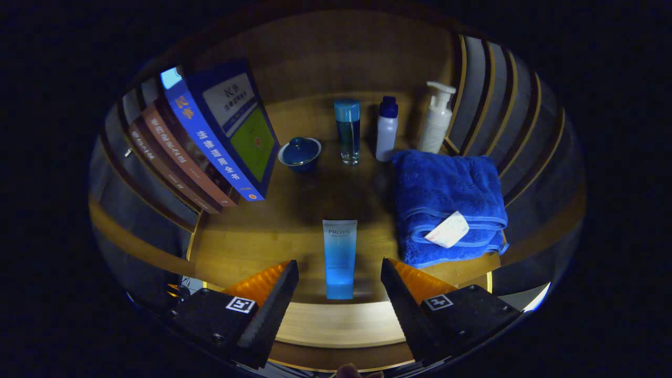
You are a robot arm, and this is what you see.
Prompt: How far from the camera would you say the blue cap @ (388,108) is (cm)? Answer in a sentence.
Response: The blue cap @ (388,108) appears at a camera distance of 21.5 centimetres.

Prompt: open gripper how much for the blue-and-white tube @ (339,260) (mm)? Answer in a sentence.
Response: The blue-and-white tube @ (339,260) is approximately 41 millimetres in width.

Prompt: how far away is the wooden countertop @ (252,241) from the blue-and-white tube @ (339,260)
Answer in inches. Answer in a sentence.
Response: Going straight from the blue-and-white tube @ (339,260) to the wooden countertop @ (252,241) covers 5.7 inches.

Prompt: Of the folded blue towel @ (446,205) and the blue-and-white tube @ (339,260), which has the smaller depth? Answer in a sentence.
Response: The nearer to the camera, of the folded blue towel @ (446,205) and the blue-and-white tube @ (339,260), is the folded blue towel.

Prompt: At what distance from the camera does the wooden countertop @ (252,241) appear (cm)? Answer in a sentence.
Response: Along the camera's viewing axis, the wooden countertop @ (252,241) is 24.3 centimetres out.

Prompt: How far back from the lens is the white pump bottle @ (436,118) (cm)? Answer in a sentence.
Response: The distance between the lens and the white pump bottle @ (436,118) is 21.2 centimetres.

